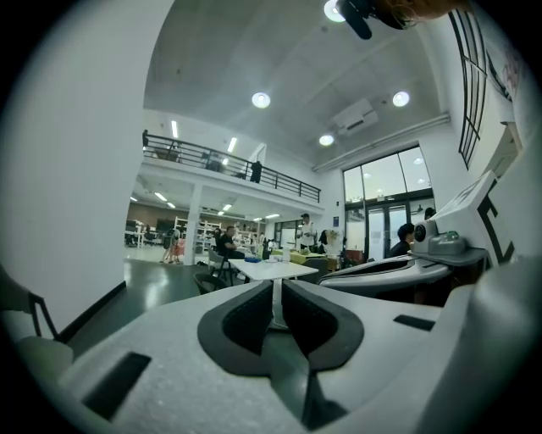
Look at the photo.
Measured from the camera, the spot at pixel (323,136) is 187.1 in away.
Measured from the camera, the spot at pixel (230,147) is 235.5 in away.
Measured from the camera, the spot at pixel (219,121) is 155.4 in away.
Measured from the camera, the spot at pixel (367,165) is 183.3 in away.
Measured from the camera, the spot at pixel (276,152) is 218.2 in away.
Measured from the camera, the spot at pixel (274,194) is 185.4 in away.
